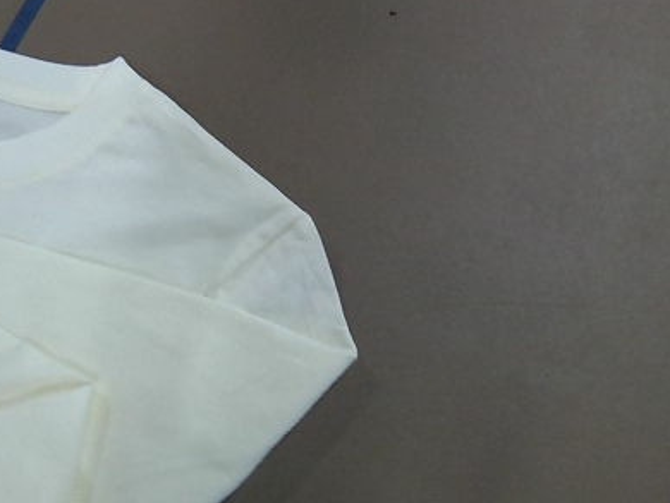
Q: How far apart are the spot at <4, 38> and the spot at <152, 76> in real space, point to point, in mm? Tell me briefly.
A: ~85 millimeters
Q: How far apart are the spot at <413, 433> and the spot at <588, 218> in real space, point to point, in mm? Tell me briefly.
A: ~141 millimeters
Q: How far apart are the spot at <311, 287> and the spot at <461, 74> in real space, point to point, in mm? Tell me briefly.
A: ~144 millimeters
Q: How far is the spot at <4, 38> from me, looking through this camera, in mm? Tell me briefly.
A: Approximately 428 millimeters.
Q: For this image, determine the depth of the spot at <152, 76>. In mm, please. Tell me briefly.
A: Approximately 424 millimeters.
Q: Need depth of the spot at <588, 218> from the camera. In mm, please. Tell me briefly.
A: Roughly 408 millimeters.
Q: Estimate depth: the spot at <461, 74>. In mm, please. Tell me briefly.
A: The camera is 432 millimeters from the spot at <461, 74>.
